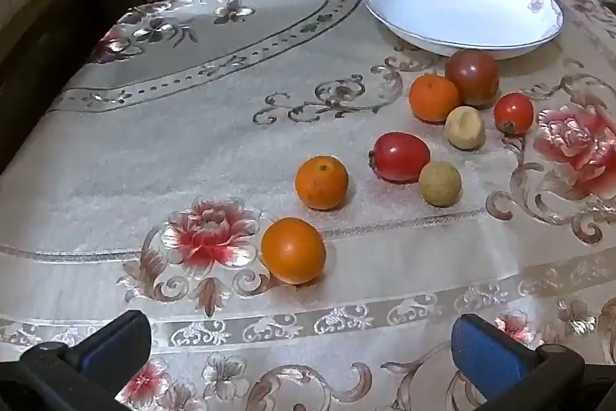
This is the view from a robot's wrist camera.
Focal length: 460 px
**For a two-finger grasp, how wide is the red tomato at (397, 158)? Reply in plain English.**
Close to 3.2 centimetres.

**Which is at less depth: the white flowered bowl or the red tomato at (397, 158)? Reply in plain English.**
The red tomato is the nearer one.

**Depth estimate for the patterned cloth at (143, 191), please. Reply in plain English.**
29.1 centimetres from the camera.

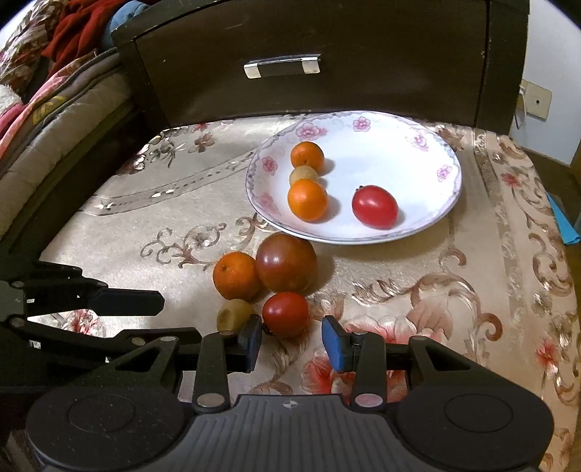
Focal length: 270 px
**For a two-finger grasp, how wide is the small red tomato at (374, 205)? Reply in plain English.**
Close to 3.4 centimetres.

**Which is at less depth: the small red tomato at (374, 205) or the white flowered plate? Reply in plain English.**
The small red tomato is the nearer one.

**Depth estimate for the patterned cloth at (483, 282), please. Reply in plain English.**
15.8 centimetres from the camera.

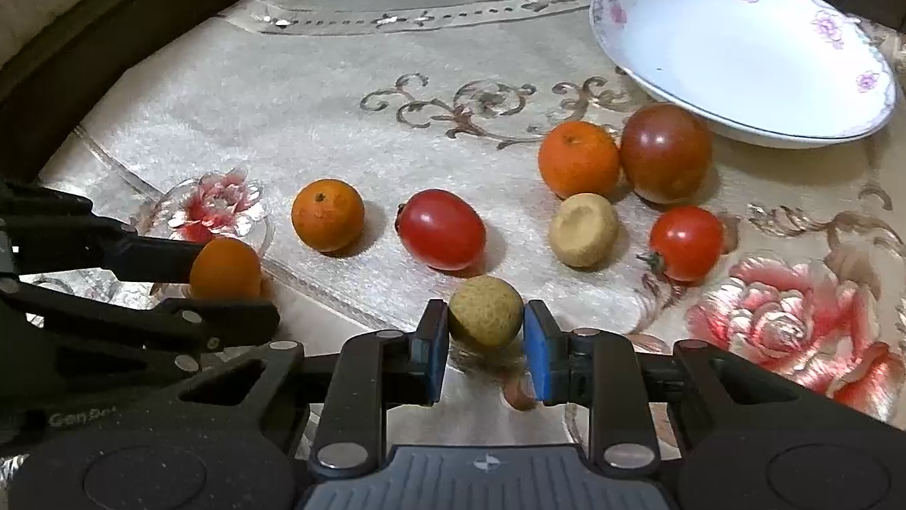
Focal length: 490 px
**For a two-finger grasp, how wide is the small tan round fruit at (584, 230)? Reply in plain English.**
Close to 2.4 centimetres.

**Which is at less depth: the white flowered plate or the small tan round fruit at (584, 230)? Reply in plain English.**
The small tan round fruit is the nearer one.

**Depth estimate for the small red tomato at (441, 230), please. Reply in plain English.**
18.1 centimetres from the camera.

